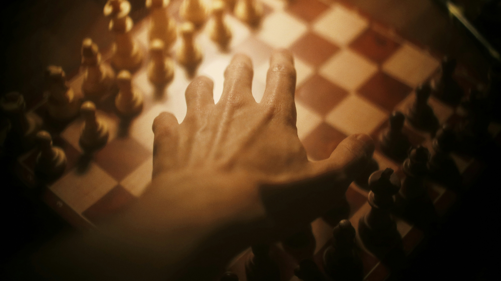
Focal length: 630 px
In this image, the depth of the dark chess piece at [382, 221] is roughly 43.5cm.
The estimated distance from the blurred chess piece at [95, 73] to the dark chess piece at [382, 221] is 24.8cm.
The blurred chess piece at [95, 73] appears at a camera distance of 50.0cm.
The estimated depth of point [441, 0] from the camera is 60.4cm.
